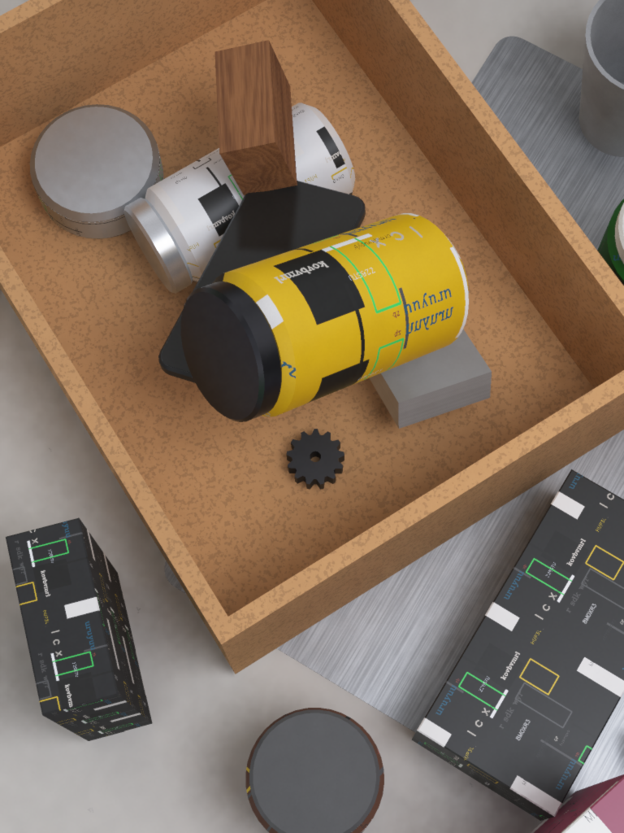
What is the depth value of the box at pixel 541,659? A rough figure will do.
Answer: Seen from the camera, the box at pixel 541,659 lies at a depth of 84cm.
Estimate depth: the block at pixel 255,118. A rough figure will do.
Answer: Relative to the camera, the block at pixel 255,118 sits at a depth of 87cm.
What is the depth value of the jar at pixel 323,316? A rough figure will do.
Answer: The jar at pixel 323,316 appears at a camera distance of 77cm.
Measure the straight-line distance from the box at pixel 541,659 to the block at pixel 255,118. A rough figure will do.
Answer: Measured point to point, the box at pixel 541,659 and the block at pixel 255,118 are 35cm apart.
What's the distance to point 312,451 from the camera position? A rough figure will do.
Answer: Measured from the camera, point 312,451 is 92cm away.
